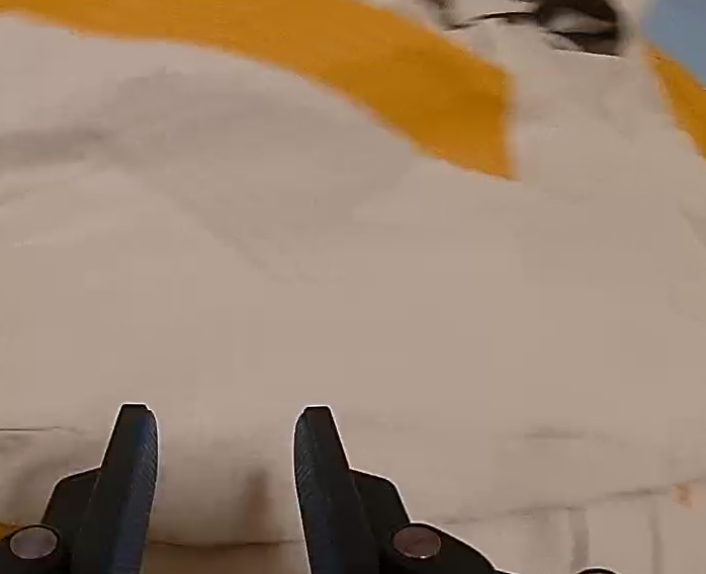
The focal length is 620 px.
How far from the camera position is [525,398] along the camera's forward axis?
22.2cm

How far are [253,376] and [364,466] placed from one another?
0.045 meters

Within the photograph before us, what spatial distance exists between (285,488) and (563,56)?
28.2cm

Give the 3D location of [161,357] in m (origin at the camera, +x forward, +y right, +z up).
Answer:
(0.178, -0.056, -0.021)

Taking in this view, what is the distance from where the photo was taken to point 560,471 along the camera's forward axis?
21.4cm

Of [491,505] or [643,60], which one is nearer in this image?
[491,505]

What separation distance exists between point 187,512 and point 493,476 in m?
0.102

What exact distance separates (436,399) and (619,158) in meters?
0.183

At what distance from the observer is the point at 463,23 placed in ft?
1.015

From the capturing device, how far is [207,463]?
0.172 m

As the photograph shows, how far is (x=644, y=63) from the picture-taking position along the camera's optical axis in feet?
1.109

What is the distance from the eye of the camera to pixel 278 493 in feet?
0.578

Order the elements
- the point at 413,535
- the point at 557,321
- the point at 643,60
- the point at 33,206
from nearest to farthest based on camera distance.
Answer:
1. the point at 413,535
2. the point at 33,206
3. the point at 557,321
4. the point at 643,60

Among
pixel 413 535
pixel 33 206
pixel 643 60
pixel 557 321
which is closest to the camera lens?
pixel 413 535

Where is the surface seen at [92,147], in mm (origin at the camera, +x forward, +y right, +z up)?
(189, -85, 46)

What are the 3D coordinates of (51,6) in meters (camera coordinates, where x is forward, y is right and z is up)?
(0.212, -0.118, 0.115)

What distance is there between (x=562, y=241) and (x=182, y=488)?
18.6cm

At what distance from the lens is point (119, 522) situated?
80 mm

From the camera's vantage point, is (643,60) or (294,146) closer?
(294,146)

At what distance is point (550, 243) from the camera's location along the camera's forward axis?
25.9 centimetres

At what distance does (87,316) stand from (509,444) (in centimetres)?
14.7

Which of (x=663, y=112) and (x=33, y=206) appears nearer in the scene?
(x=33, y=206)

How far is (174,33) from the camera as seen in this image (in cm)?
21.4
